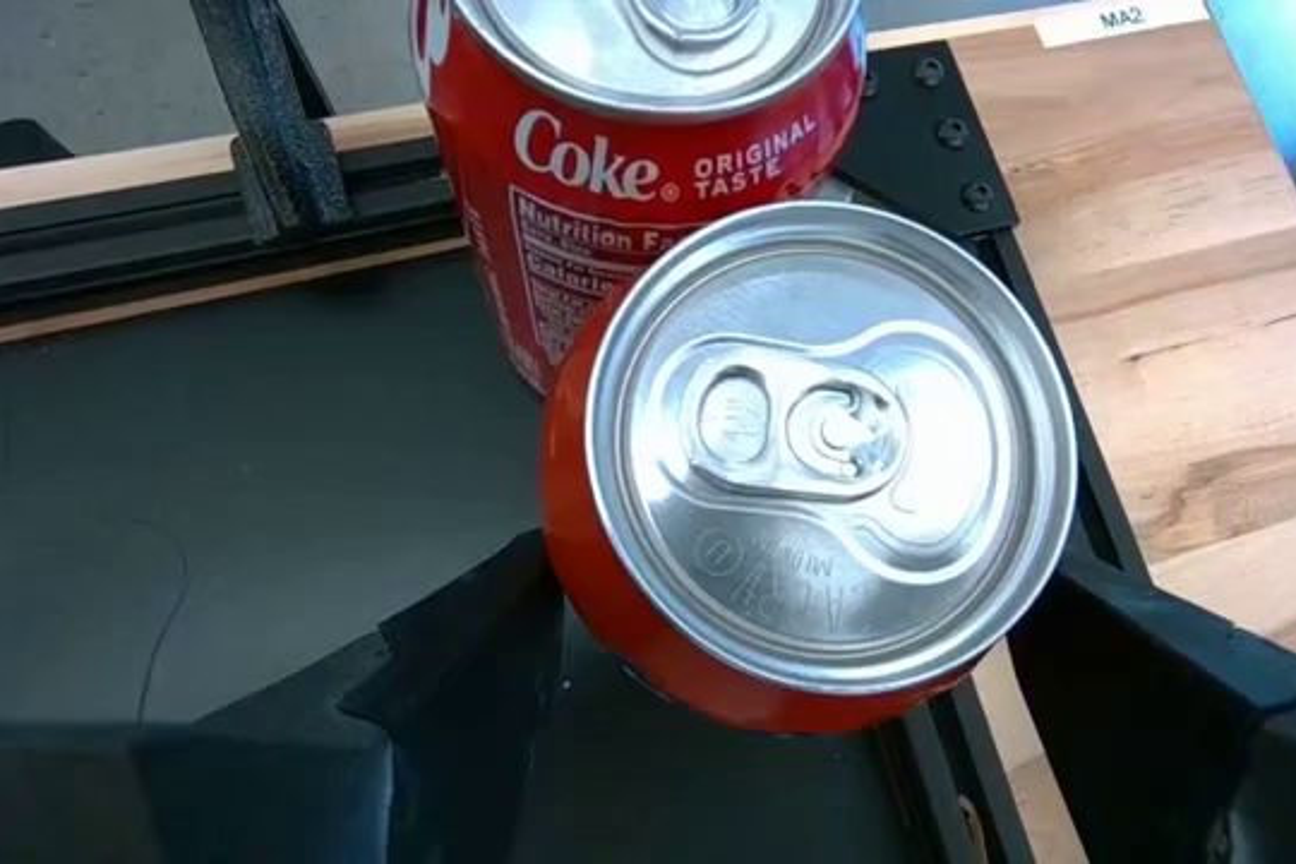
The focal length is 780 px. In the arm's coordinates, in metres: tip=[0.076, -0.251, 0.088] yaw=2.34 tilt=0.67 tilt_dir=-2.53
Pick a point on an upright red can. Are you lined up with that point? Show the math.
Upright red can: pixel (814, 457)
Where the gripper would land if lowered vertically: (773, 566)
Error right in the image ~ -0.002 m
Error up in the image ~ 0.006 m
Image right, in the arm's axes = (cos(yaw), sin(yaw)) = (cos(2.34), sin(2.34)) = (-0.696, 0.718)
Image up, in the arm's axes = (-sin(yaw), cos(yaw)) = (-0.718, -0.696)
Move = error right * image right + error up * image up = -0.002 * (-0.696, 0.718) + 0.006 * (-0.718, -0.696) = (-0.003, -0.006) m
Target = tip + move = (0.076, -0.251) + (-0.003, -0.006) = (0.073, -0.257) m
Length of the move = sqrt((-0.003)**2 + (-0.006)**2) = 0.007 m
Lined up (within 0.02 m)? 0.007 < 0.02, so yes
